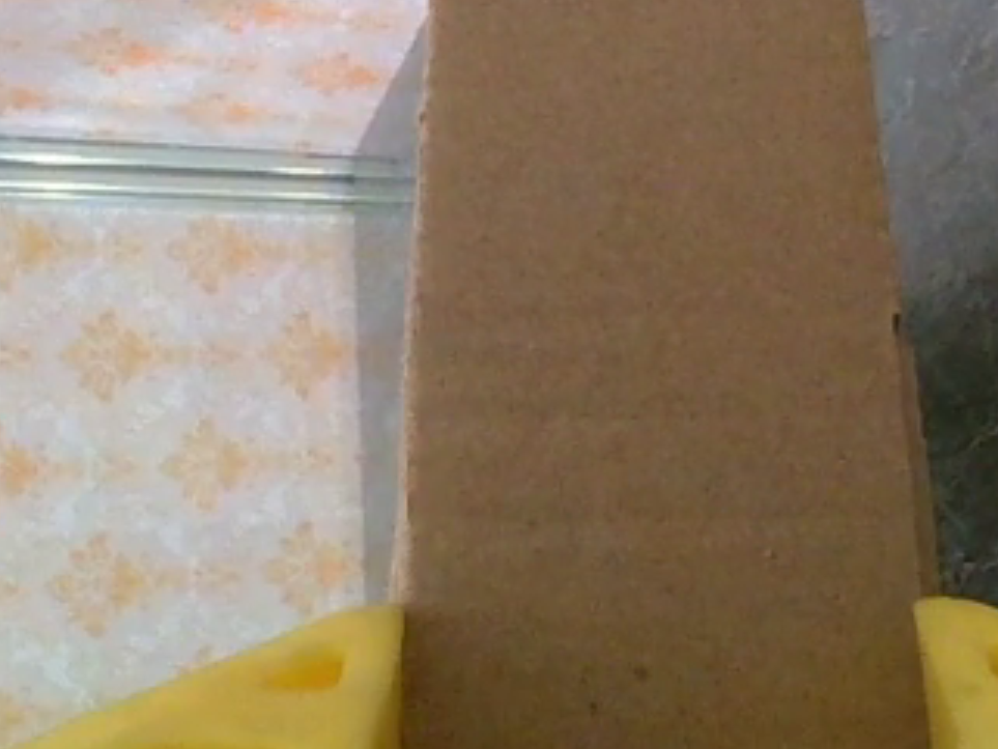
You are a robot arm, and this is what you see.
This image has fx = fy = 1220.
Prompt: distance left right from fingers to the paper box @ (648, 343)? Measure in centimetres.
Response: left 0.2 centimetres

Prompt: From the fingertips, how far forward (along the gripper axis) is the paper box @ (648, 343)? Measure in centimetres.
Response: 1.4 centimetres

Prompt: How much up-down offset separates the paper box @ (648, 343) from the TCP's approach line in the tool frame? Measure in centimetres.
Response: up 2.0 centimetres

